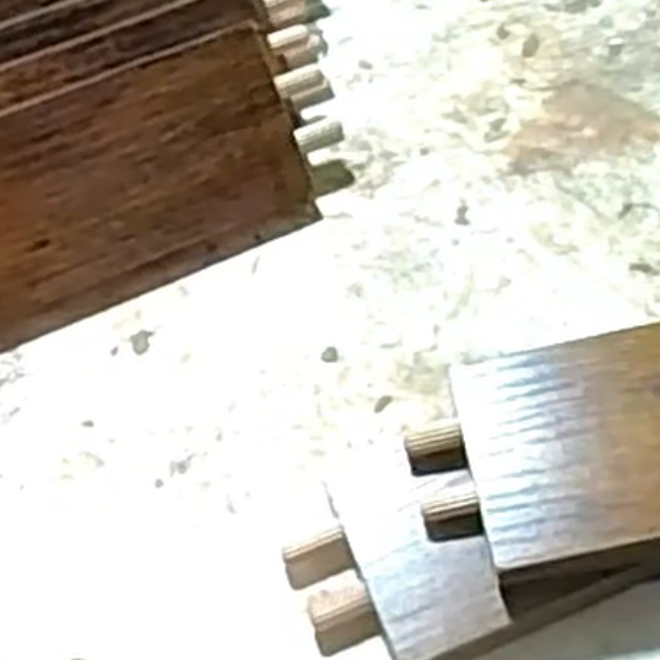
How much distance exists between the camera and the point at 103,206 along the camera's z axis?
1.357 feet

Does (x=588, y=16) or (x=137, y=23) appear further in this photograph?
(x=588, y=16)

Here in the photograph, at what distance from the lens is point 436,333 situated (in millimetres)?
407

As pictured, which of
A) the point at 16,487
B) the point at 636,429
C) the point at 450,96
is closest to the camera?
the point at 636,429

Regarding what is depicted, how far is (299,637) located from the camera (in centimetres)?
35.5

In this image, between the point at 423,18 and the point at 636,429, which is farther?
the point at 423,18

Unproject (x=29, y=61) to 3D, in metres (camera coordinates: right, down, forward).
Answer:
(-0.104, -0.093, 0.418)

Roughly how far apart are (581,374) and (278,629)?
0.373 feet

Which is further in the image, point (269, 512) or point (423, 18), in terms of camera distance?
point (423, 18)

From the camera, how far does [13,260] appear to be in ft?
1.342

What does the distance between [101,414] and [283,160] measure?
0.108 m

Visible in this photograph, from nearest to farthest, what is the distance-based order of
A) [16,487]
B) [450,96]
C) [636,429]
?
1. [636,429]
2. [16,487]
3. [450,96]

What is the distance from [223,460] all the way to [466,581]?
9.0cm

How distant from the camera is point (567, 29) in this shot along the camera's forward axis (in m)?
0.482

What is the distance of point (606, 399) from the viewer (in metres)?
0.350

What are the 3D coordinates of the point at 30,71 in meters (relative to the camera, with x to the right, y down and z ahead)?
(-0.103, -0.089, 0.415)

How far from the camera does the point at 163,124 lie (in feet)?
1.354

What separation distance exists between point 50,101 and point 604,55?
21.6cm

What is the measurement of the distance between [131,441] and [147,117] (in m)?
0.109

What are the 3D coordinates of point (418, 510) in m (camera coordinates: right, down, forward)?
(0.026, 0.052, 0.355)

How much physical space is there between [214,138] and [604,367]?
0.516 ft

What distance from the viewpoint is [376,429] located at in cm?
39.1

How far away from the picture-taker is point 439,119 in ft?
1.503
